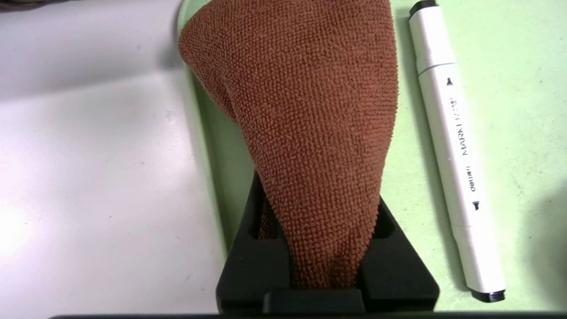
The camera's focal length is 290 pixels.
is the rolled brown terry towel seen at [305, 110] nearer to camera compared to the spot at [154, 129] yes
I'd like the distance from the camera to the spot at [552, 106]. 6.4in
Next: the spot at [15, 268] or the spot at [532, 56], which is closer to the camera? the spot at [15, 268]
Which has more distance from the camera: the spot at [313, 215] or the spot at [28, 202]? the spot at [28, 202]
how far the spot at [15, 268] from the rolled brown terry towel seen at [305, 110] 6.3in
How far does the spot at [463, 78] lie from the point of view of this shot? 6.3in
